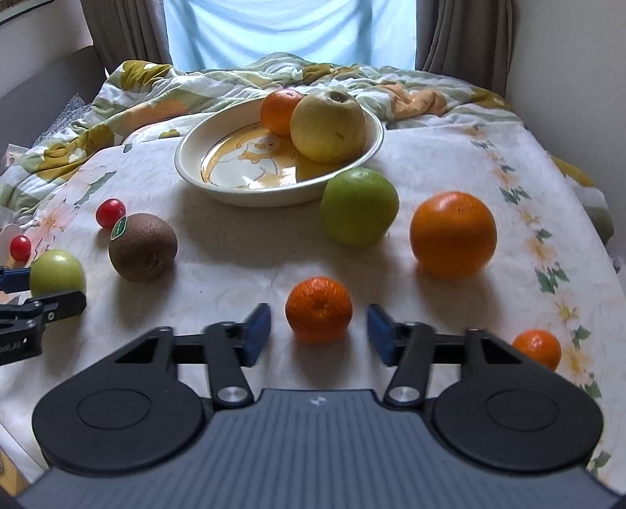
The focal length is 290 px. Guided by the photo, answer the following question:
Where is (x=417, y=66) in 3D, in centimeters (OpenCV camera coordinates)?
(48.9, -84.7, 117.5)

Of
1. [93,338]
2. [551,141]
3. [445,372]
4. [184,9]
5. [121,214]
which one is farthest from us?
[184,9]

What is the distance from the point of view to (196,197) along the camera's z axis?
0.250m

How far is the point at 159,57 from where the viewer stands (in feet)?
3.724

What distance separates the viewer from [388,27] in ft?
3.681

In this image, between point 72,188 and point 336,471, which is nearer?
point 336,471

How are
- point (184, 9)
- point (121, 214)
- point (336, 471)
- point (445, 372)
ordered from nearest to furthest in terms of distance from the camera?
point (336, 471) < point (445, 372) < point (121, 214) < point (184, 9)

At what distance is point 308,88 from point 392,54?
0.654 meters

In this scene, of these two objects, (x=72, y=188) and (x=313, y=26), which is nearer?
(x=72, y=188)

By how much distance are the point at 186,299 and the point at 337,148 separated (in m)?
0.167

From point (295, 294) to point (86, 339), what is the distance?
16.7 cm

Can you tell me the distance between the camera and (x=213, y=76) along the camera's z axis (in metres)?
0.826

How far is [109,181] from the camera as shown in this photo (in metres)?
0.291

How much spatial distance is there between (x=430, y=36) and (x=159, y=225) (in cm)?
139.1

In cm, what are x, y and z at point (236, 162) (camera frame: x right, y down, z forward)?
(-7.9, -7.8, 27.5)

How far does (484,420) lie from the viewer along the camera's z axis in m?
0.043

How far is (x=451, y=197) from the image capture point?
16.7 cm

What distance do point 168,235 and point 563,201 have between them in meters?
0.355

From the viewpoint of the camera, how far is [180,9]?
41.86 inches

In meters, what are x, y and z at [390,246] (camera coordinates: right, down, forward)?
(0.052, 0.004, 0.201)

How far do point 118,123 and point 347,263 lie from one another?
966 mm

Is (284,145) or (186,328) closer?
(186,328)

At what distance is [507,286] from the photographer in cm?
17.0
